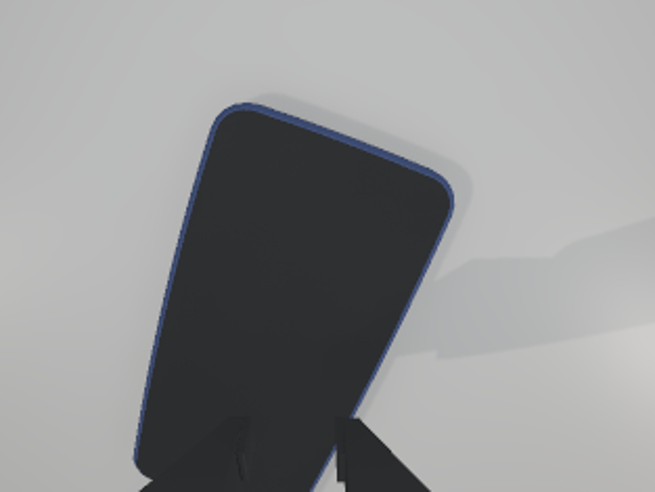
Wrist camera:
**Say whether the phone at (285, 294) is located less than 6 centimetres from the camera that shot this.
A) Yes
B) No**
B) No

**What's the 3D distance pixel (111, 195) to pixel (505, 38)?
A) 6.3 centimetres
B) 13.7 centimetres
C) 1.3 centimetres
D) 2.9 centimetres**
B) 13.7 centimetres

**how far away is pixel (513, 70) from the camera in this shot
A) 12.9 centimetres
B) 52.2 centimetres
C) 20.5 centimetres
D) 32.7 centimetres**
A) 12.9 centimetres

**Guess how far pixel (111, 195) is from the lens.
A) 13.9 centimetres
B) 19.5 centimetres**
A) 13.9 centimetres

**Would pixel (44, 84) be more than 20 centimetres from the camera in this shot?
A) Yes
B) No**
B) No

**Pixel (254, 63) closer than 7 centimetres to the lens?
A) Yes
B) No**
B) No

